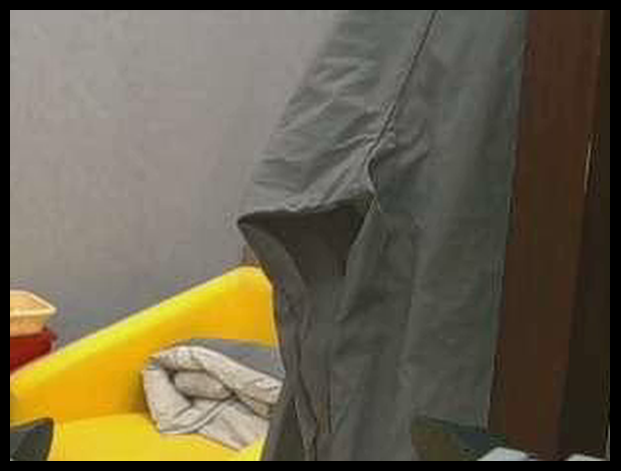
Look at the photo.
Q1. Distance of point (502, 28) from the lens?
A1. 1.9 ft

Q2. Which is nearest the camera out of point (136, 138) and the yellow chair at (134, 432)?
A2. The yellow chair at (134, 432)

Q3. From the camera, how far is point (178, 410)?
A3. 5.0 ft

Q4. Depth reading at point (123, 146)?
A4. 5.6 ft

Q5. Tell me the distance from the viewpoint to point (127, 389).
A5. 5.1 ft

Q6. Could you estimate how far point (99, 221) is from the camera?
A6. 5.5 ft

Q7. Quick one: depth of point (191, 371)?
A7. 5.1 ft

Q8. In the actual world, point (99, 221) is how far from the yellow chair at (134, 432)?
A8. 1.7 ft

